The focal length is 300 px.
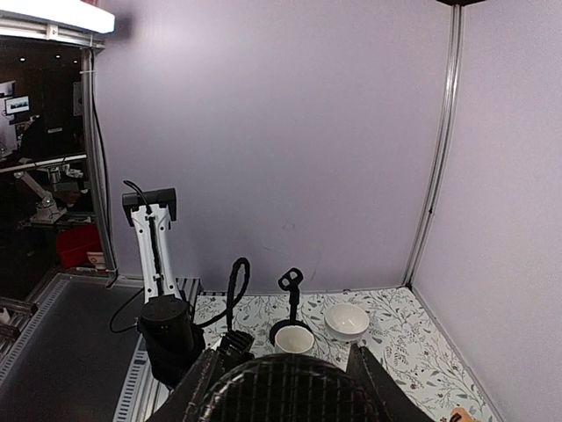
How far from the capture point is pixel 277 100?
29.36 inches

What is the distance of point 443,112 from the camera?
2.577ft

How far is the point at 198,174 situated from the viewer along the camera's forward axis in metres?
0.80

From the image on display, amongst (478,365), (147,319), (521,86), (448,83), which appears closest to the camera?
(147,319)

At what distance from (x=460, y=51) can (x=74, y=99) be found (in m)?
1.19

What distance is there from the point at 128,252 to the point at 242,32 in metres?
0.74

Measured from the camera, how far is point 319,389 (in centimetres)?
6.8

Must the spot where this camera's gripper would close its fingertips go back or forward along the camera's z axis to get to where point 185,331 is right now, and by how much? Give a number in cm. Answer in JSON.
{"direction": "forward", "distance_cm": 21.9}

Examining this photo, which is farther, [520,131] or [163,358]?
[520,131]

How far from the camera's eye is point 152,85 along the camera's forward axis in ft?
2.27

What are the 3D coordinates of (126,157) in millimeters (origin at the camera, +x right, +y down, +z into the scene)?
(-441, -144, 759)

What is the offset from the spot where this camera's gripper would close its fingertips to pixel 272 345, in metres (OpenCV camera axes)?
(-0.025, 0.292, 0.609)

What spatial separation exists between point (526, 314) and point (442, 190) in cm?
47.0

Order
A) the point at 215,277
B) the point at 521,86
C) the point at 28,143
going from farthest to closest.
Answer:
1. the point at 28,143
2. the point at 215,277
3. the point at 521,86

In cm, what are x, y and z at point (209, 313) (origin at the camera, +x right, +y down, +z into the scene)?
(-20.6, 29.5, 79.9)

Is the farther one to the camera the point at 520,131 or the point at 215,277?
the point at 215,277

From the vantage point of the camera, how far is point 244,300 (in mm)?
868

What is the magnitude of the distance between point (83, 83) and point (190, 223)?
518 mm

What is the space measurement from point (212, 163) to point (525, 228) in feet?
2.62

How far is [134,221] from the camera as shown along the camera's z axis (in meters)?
0.43

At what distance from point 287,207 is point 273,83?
34.7 cm

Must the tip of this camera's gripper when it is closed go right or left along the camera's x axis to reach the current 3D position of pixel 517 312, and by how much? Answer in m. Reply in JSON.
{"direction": "right", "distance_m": 0.528}

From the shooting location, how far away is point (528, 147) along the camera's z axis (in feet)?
1.64

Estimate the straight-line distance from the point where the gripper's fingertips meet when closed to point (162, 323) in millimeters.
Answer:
252

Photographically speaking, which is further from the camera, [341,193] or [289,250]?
[289,250]

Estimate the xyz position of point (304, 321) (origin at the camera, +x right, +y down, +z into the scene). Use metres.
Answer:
(0.062, 0.316, 0.804)

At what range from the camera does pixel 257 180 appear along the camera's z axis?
2.713 feet
